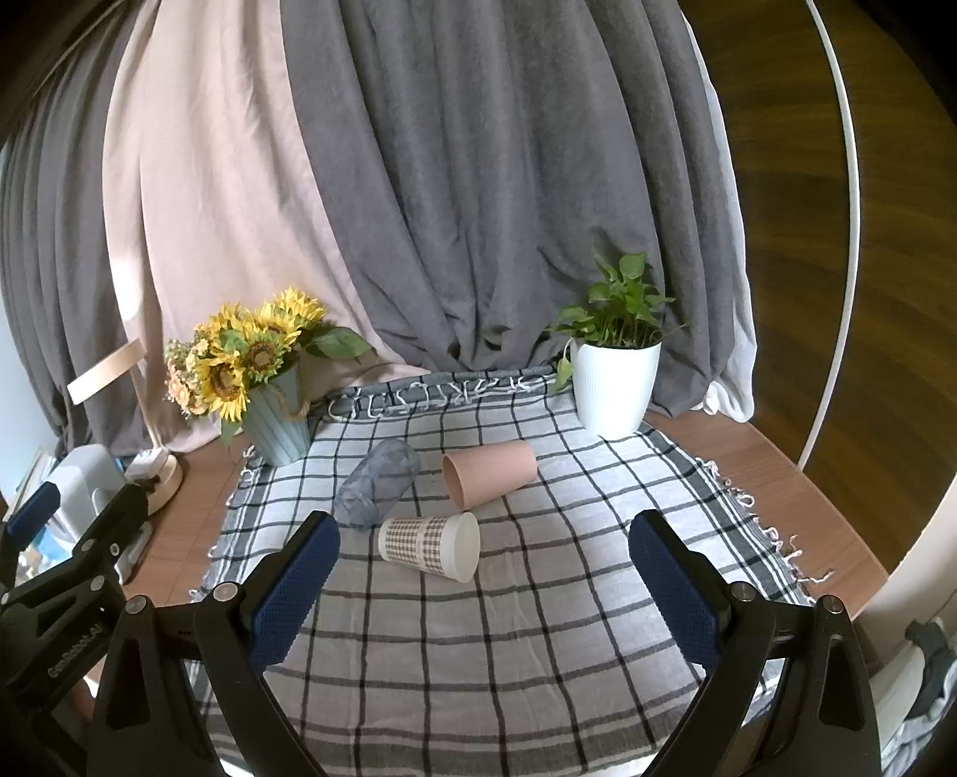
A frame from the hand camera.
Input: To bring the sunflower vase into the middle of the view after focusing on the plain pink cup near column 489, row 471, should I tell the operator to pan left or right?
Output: Left.
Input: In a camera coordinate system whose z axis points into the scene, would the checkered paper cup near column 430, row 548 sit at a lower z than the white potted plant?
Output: Yes.
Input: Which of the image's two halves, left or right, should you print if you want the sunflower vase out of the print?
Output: Right.
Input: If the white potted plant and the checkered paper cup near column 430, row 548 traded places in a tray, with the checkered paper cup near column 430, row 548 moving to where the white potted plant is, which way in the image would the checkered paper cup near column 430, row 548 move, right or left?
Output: Right.
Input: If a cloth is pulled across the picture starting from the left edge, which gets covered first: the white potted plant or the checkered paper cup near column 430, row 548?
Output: The checkered paper cup.
